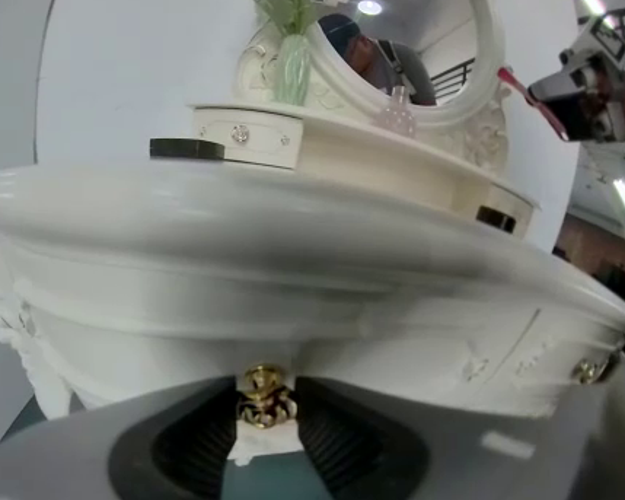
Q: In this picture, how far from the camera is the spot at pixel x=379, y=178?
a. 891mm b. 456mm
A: b
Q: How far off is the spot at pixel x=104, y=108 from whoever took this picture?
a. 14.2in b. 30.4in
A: a
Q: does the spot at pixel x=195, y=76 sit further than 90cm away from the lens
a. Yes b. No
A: b
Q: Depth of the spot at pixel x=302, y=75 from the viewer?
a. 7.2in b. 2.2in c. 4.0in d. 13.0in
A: d
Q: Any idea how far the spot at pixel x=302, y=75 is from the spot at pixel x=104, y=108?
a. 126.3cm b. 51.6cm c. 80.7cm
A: b
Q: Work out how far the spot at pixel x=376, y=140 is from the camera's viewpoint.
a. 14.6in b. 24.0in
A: a
